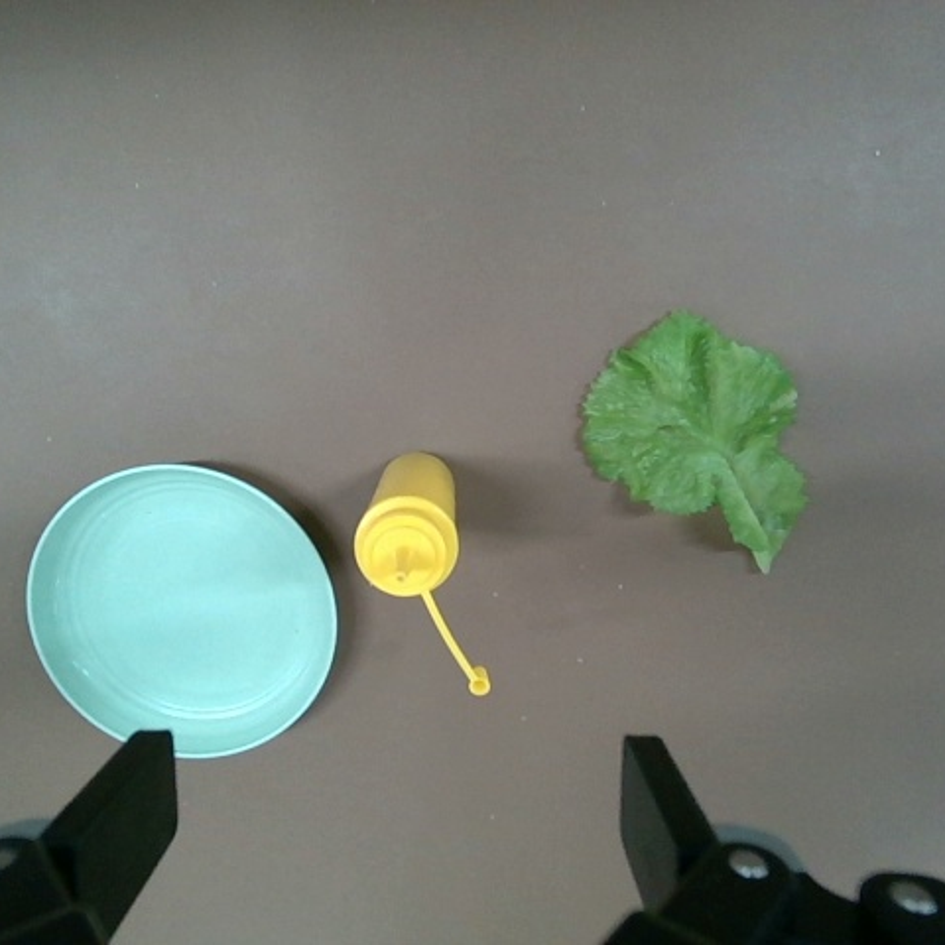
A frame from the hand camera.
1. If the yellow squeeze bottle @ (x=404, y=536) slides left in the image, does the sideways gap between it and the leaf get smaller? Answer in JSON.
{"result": "no"}
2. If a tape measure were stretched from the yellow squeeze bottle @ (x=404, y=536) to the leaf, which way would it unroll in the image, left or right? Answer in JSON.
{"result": "right"}
